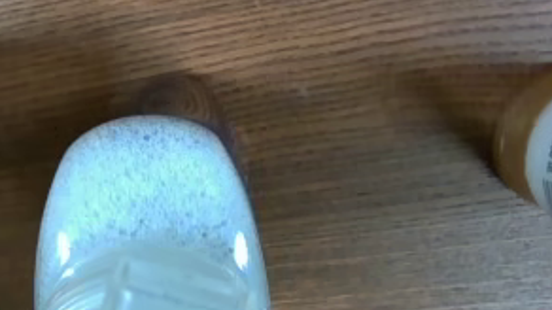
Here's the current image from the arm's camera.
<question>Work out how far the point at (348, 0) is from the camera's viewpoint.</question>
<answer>Approx. 8.2 inches.</answer>
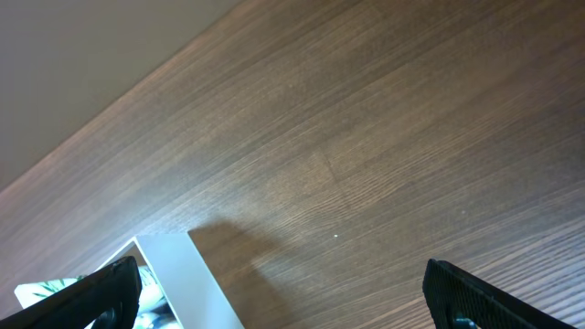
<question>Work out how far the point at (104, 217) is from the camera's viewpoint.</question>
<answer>Approx. 19.9 inches.</answer>
